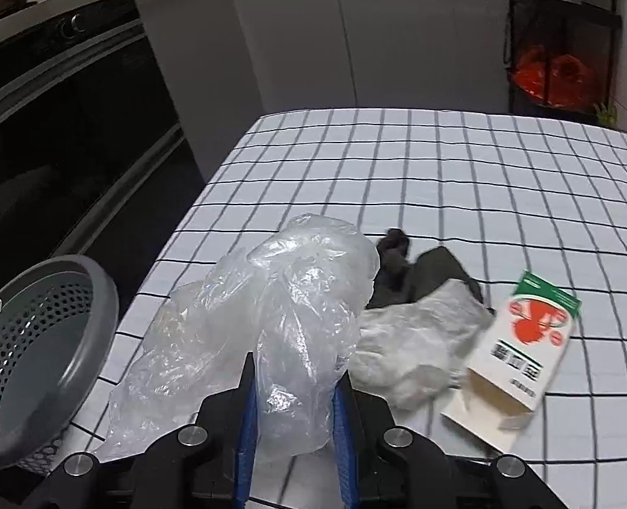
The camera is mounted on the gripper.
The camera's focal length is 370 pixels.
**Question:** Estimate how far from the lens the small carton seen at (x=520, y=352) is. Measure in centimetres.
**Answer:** From the lens, the small carton seen at (x=520, y=352) is about 19.4 centimetres away.

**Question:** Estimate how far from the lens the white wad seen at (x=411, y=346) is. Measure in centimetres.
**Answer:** From the lens, the white wad seen at (x=411, y=346) is about 20.7 centimetres away.

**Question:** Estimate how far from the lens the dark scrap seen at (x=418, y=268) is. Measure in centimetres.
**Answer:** From the lens, the dark scrap seen at (x=418, y=268) is about 25.4 centimetres away.

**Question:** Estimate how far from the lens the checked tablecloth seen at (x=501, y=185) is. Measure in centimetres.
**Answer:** From the lens, the checked tablecloth seen at (x=501, y=185) is about 36.3 centimetres away.

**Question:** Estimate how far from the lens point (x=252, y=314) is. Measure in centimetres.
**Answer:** From the lens, point (x=252, y=314) is about 11.9 centimetres away.

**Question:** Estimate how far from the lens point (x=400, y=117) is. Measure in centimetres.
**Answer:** From the lens, point (x=400, y=117) is about 50.9 centimetres away.

